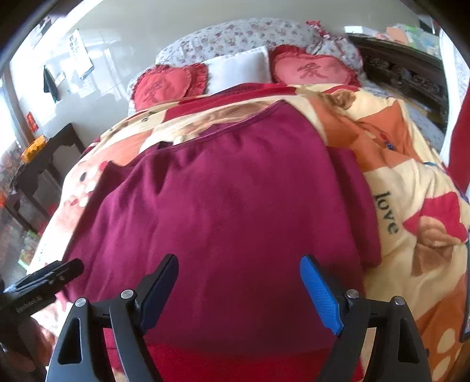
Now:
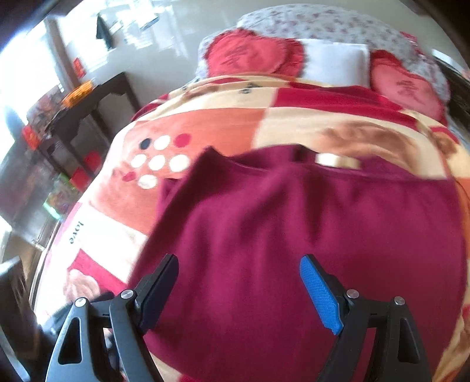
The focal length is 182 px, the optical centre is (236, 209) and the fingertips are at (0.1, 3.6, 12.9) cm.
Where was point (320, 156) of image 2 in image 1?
[173, 143]
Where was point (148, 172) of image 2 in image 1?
[85, 195]
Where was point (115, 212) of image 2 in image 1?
[65, 227]
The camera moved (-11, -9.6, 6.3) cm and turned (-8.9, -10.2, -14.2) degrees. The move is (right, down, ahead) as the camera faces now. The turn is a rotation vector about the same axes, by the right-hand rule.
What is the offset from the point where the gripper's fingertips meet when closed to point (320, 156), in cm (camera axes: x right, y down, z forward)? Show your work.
Match in image 1: (173, 143)
Lens distortion: too large to triangulate
Depth by eye ≈ 18.0 cm
Right of the camera ≈ 9.3 cm
Down from the camera ≈ -5.8 cm
Offset = (right, down, depth) − fingertips = (9.3, -5.8, 18.0) − (0.1, 3.6, 12.9) = (9.2, -9.4, 5.1) cm
If I closed now, would that point be between the fingertips? no
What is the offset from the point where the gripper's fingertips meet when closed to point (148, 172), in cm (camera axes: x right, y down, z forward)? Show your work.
Match in image 1: (85, 195)
Lens distortion: too large to triangulate
Depth by eye ≈ 28.9 cm
Right of the camera ≈ -15.4 cm
Down from the camera ≈ -6.5 cm
Offset = (right, down, depth) − fingertips = (-15.4, -6.5, 28.9) − (0.1, 3.6, 12.9) = (-15.5, -10.1, 16.0) cm
If I closed now, would that point be between the fingertips? no
